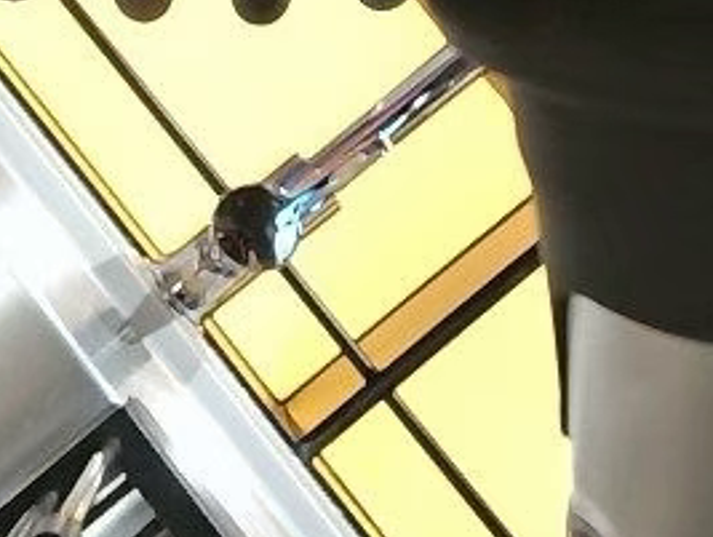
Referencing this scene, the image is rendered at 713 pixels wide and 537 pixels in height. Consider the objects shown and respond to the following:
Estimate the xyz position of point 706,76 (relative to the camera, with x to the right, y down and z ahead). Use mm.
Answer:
(20, -12, 54)

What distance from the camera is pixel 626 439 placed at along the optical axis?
88 millimetres

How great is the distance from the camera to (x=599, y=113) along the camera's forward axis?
6.4 cm

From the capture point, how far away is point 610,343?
81mm

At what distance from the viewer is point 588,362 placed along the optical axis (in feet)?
0.278

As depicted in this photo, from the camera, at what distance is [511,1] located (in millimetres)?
65

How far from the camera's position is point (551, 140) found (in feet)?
0.248

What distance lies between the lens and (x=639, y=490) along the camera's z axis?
9.3cm

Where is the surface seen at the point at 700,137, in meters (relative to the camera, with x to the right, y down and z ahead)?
(0.021, -0.009, 0.059)

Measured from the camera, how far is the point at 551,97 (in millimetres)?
70

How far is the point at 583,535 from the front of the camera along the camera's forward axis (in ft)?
0.349
